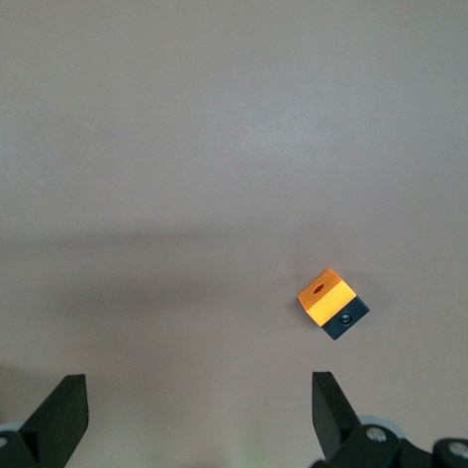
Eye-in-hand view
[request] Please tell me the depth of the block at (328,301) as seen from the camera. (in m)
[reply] In this image, the depth of the block at (328,301) is roughly 0.554 m.
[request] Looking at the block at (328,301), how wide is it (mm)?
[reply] To grasp the block at (328,301), the gripper must open about 91 mm.
